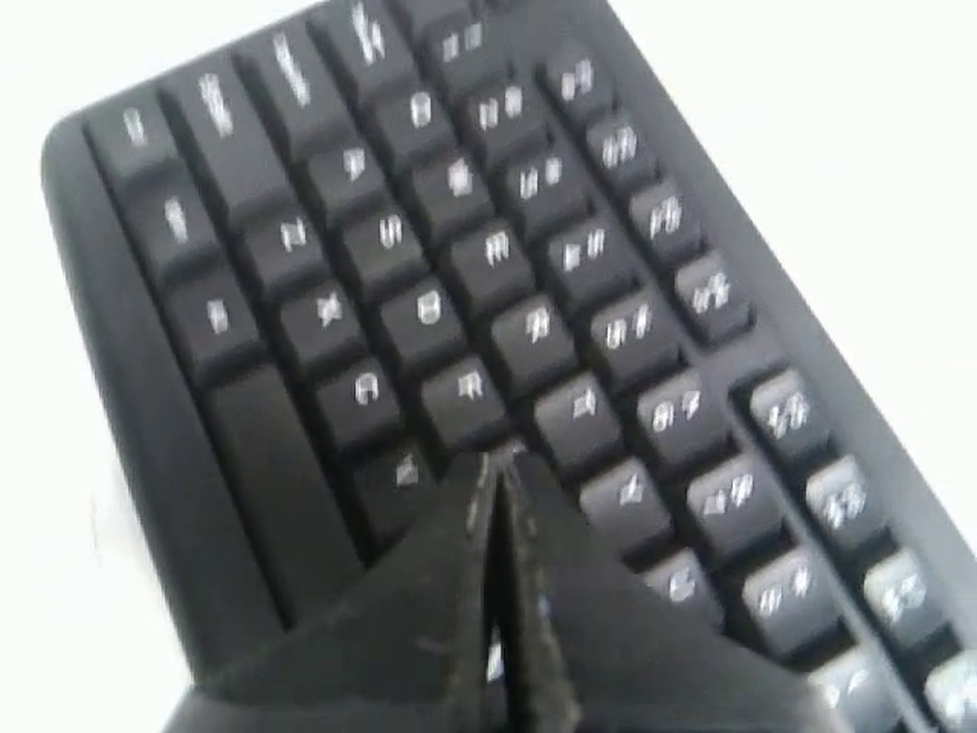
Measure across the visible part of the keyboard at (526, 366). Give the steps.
Physical span ≈ 15.9 cm
Edges: (95, 366), (846, 366)
Span in pixels = 846 − 95 = 751 px
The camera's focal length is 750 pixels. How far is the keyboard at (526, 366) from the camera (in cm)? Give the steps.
Distance from the camera = focal length × physical span / span in pixels = 750 × 15.9 / 751 = 15.9 cm
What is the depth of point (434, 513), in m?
0.093
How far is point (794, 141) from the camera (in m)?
0.197
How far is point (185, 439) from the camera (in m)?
0.156
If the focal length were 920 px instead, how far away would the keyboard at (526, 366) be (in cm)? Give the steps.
Distance from the camera = focal length × physical span / span in pixels = 920 × 15.9 / 751 = 19.5 cm
